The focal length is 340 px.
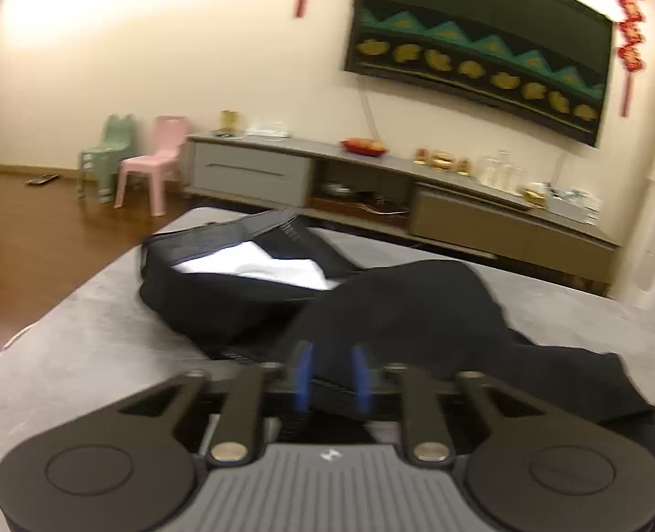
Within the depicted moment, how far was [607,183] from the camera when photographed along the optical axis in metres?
1.48

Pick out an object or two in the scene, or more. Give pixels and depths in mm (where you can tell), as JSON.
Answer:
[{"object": "black garment", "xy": [397, 309]}, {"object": "green chair", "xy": [104, 154], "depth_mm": 1682}, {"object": "pink chair", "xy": [155, 163], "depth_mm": 1638}, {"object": "dark screen", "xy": [480, 49], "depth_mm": 1278}, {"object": "long TV cabinet", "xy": [375, 191], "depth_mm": 1704}, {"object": "wooden floor", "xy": [31, 236]}]

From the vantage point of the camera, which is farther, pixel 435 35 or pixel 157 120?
pixel 157 120

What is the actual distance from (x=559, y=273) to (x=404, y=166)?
100.9 centimetres

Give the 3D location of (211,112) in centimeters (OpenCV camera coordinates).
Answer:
(-66.7, -88.6, 176.2)

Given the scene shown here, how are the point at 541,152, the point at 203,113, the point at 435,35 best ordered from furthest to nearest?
the point at 203,113 → the point at 541,152 → the point at 435,35

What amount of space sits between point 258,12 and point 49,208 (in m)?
1.77

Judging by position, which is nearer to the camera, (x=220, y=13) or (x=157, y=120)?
(x=220, y=13)

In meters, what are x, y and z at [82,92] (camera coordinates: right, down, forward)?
(-1.775, -1.280, 1.781)

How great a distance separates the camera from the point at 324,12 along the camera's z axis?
4.681 ft

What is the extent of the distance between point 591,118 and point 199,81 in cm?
217.1

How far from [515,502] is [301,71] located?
187.8cm

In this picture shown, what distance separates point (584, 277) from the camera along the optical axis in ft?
4.57

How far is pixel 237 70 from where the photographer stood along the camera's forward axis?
64.18 inches

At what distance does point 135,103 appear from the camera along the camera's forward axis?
179.1cm

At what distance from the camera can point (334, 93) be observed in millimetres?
1613

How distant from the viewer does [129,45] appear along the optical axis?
161.4 centimetres

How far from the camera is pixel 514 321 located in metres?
0.47
